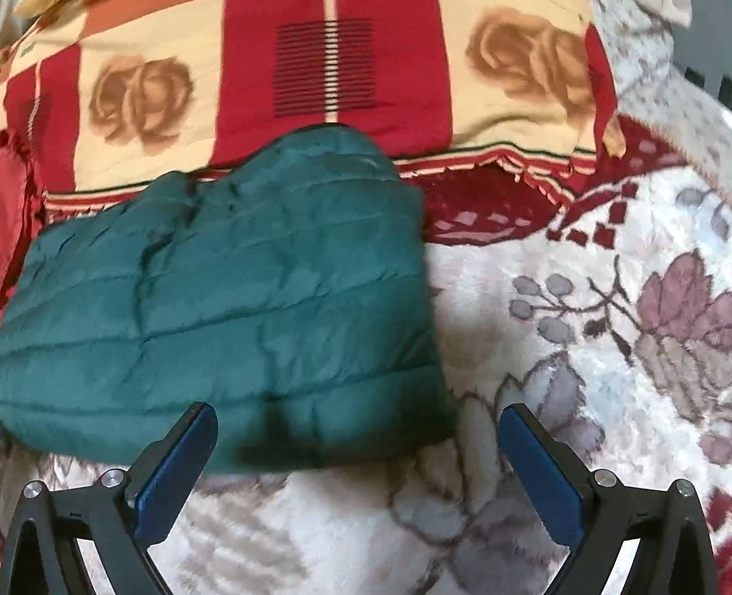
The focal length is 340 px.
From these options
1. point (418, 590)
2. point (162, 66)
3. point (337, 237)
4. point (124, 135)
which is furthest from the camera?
point (124, 135)

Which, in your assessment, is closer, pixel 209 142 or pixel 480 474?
pixel 480 474

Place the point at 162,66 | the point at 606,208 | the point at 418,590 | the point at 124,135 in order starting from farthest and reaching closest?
the point at 124,135 > the point at 162,66 > the point at 606,208 > the point at 418,590

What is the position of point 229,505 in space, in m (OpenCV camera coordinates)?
(-0.077, 0.118, 0.153)

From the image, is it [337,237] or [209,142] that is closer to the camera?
[337,237]

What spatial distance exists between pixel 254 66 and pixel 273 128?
93mm

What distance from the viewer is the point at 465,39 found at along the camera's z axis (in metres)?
0.30

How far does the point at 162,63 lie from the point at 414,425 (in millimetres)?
504

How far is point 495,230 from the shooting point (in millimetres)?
307

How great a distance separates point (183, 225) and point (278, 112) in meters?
0.20

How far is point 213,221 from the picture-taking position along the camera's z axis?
0.22 meters

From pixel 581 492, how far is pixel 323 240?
16.9cm

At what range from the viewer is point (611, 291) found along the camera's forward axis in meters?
0.23

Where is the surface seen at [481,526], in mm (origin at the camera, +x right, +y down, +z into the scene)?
(60, 115, 134)

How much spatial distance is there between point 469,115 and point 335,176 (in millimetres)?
214

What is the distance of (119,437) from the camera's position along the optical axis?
140 mm

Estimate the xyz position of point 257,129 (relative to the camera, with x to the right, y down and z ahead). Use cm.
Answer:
(-12.4, -19.7, 34.2)

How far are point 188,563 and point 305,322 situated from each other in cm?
16.1

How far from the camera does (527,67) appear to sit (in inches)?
11.61

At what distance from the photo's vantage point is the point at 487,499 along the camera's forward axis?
14.4 centimetres

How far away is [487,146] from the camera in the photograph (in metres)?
0.34

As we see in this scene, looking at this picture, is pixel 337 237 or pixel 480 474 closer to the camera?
pixel 480 474

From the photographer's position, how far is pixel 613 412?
160 mm
